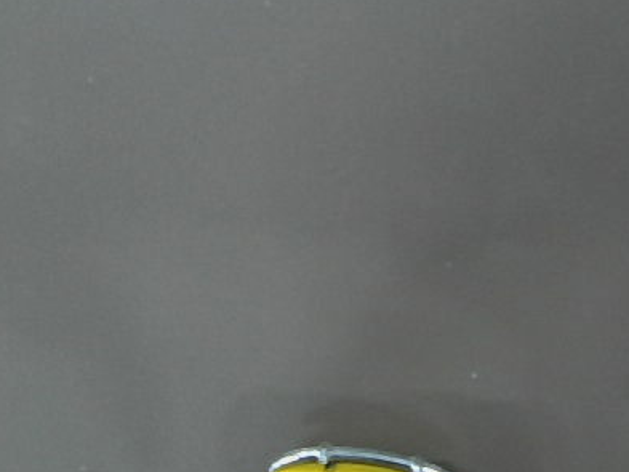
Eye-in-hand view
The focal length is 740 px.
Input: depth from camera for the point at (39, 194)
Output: about 6.8 in
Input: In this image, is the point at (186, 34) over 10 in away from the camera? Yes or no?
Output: no
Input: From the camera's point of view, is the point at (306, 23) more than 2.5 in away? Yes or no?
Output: yes
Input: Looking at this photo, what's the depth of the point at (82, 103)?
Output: about 6.6 in
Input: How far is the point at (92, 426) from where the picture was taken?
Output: about 7.0 in
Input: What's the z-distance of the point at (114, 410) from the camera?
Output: about 6.9 in
